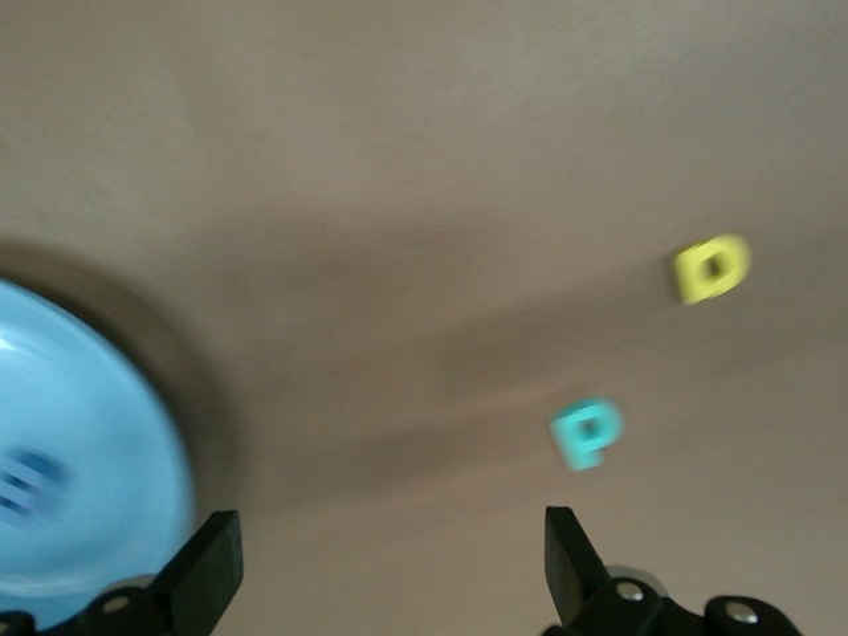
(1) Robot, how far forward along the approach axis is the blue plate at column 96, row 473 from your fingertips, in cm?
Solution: About 7.9 cm.
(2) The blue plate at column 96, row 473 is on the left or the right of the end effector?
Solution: Left.
